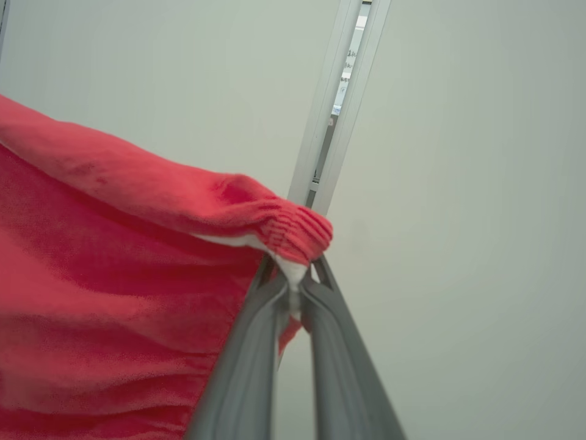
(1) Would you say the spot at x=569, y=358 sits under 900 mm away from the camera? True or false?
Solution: True
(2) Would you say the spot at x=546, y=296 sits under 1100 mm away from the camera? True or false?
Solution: True
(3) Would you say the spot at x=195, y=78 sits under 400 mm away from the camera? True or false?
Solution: False
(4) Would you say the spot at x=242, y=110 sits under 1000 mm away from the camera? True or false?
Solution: True
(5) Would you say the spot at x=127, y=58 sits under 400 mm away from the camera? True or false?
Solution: False
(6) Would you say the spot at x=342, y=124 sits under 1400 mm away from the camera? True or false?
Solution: True
